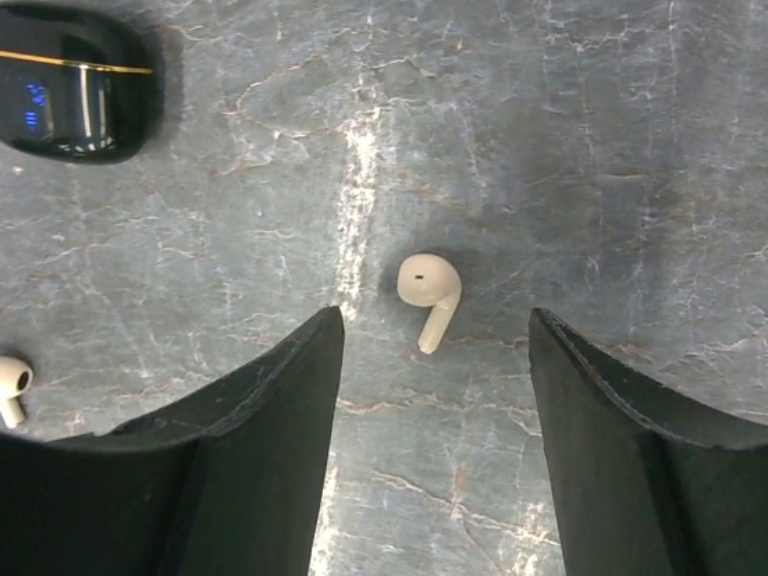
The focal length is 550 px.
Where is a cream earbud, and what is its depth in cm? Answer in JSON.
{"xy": [427, 278], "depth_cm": 15.2}
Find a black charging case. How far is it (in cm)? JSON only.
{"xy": [78, 74], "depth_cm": 14.8}
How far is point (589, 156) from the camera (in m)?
0.14
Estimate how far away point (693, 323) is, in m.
0.15
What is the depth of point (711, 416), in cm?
7.7
